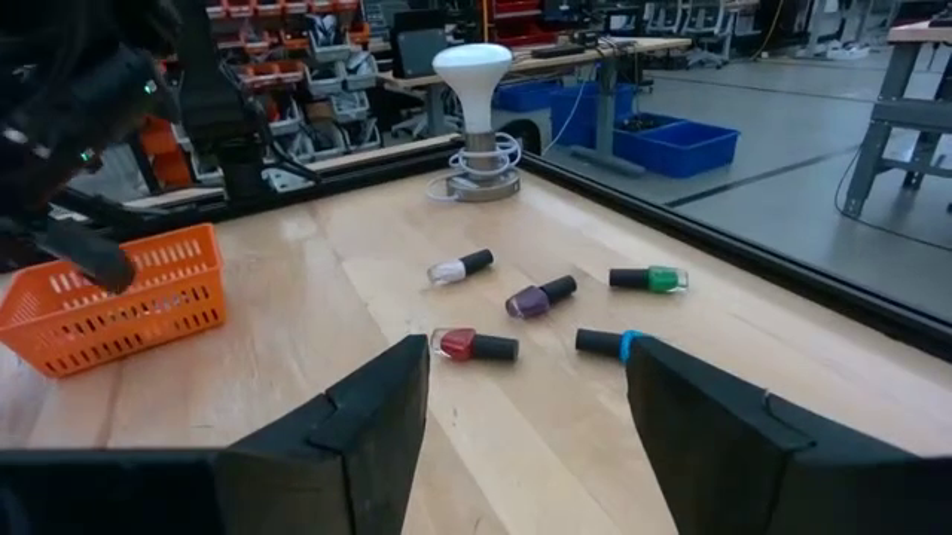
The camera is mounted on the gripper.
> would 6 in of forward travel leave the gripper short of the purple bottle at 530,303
yes
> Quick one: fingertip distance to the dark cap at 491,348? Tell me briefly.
The gap is 8.9 in.
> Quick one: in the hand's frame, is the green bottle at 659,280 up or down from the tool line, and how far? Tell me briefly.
You'd move 3.6 in down.
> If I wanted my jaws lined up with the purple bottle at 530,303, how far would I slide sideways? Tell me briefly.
Approximately 1.1 in right.
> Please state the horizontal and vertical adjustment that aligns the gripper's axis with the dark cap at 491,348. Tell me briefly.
Move the gripper 0.1 in left and 4.5 in down.
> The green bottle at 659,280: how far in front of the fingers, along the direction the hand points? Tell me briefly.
10.5 in along the approach axis.
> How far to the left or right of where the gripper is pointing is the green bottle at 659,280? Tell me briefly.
Probably 5.3 in right.
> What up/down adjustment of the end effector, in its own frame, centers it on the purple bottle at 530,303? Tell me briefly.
The gripper should go 4.0 in down.
